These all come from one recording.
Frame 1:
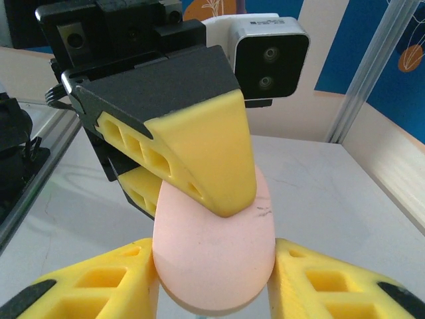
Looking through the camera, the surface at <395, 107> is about 618mm away.
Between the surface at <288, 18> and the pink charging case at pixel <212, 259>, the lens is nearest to the pink charging case at pixel <212, 259>.
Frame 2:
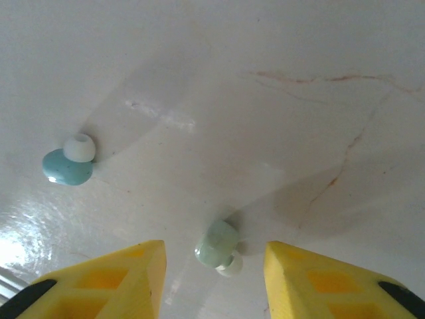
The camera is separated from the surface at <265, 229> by 106mm.
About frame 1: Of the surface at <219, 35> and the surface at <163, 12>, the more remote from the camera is the surface at <219, 35>.
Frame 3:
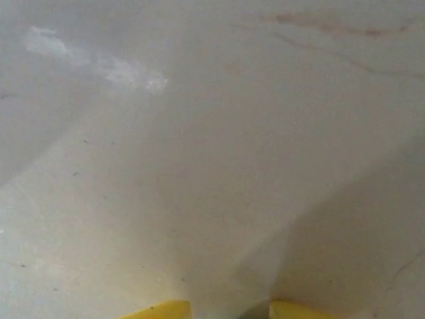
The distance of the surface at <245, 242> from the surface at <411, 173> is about 31mm.
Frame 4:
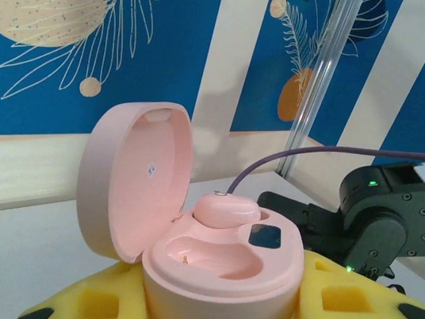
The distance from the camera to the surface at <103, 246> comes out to 69mm.
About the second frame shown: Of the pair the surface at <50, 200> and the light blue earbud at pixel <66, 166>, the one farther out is the surface at <50, 200>.
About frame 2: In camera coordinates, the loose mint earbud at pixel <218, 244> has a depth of 107mm.
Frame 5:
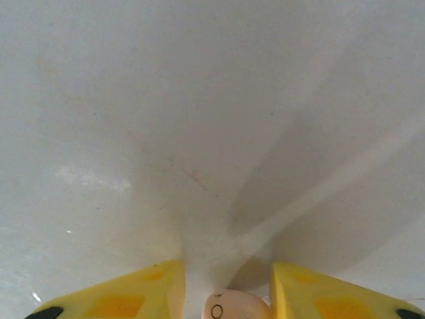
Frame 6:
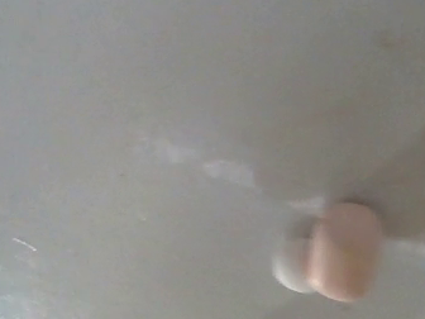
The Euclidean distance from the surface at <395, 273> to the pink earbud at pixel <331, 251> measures 18mm.
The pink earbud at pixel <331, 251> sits 104mm from the camera.
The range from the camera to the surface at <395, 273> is 110mm.
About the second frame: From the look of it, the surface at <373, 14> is 64mm from the camera.
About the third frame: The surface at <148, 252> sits 88mm from the camera.
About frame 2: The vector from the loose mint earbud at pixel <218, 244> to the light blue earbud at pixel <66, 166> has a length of 71mm.
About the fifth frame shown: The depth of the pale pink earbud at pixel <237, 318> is 86mm.
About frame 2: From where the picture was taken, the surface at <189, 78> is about 86mm away.
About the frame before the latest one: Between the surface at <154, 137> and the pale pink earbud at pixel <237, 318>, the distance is 56mm.
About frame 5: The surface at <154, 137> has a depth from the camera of 81mm.
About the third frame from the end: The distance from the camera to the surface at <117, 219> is 73mm.
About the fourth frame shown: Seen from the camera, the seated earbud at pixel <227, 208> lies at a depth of 92mm.
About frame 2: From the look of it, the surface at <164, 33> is 82mm from the camera.
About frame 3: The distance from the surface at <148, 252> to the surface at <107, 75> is 37mm.
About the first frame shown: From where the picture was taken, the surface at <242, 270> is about 76mm away.
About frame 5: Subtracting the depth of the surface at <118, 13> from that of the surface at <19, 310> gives 39mm.
